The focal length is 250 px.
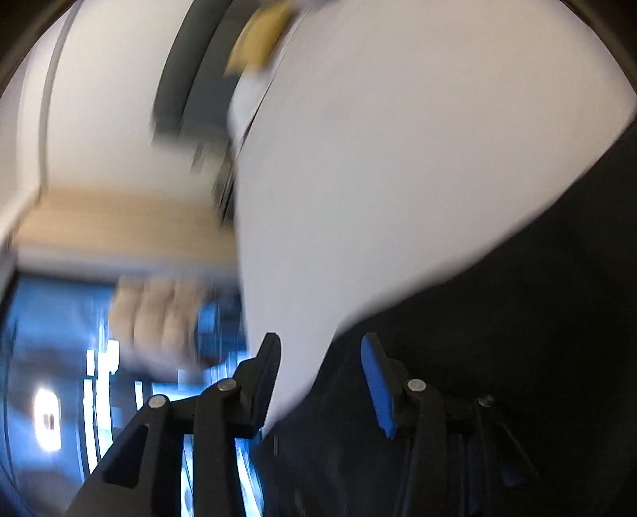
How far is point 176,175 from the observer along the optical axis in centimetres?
147.4

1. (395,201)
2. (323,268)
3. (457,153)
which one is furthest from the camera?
(323,268)

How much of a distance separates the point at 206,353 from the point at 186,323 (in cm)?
24.6

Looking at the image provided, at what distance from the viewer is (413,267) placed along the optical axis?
14.3cm

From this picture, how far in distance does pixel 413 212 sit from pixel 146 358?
1184mm

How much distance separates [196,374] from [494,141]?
1.214 metres

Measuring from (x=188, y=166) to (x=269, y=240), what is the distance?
1540mm

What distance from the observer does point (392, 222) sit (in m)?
0.162

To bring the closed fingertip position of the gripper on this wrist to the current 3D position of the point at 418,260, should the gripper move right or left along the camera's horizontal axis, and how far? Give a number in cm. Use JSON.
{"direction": "right", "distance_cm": 5.9}

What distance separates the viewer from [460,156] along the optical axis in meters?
0.114

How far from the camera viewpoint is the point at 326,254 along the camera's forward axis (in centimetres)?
23.6

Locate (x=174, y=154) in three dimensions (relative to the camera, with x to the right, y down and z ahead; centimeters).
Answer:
(-102.8, -86.2, 136.2)

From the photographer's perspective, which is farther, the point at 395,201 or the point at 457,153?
the point at 395,201

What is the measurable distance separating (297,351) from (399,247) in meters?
0.172

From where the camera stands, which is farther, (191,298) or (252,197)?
(191,298)

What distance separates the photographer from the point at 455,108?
113 millimetres

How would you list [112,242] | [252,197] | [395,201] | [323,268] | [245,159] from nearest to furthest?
[395,201], [323,268], [252,197], [245,159], [112,242]

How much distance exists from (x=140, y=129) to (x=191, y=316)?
4.535ft

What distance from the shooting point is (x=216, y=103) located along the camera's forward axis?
3.606 feet

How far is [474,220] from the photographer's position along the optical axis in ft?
0.352

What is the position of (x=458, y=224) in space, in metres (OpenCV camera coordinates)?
(0.076, -0.028, 0.116)

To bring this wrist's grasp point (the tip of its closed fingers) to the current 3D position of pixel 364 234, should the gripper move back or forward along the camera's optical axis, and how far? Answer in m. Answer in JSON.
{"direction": "forward", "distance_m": 0.060}

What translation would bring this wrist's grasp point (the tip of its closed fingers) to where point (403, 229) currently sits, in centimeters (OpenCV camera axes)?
(5.5, -6.7, 2.4)

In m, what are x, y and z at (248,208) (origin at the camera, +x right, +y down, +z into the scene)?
(-0.187, -0.178, 0.612)

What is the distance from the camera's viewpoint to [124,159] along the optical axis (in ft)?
3.993

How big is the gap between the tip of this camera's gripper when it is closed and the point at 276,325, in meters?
0.217

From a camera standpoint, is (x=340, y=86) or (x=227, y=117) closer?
(x=340, y=86)
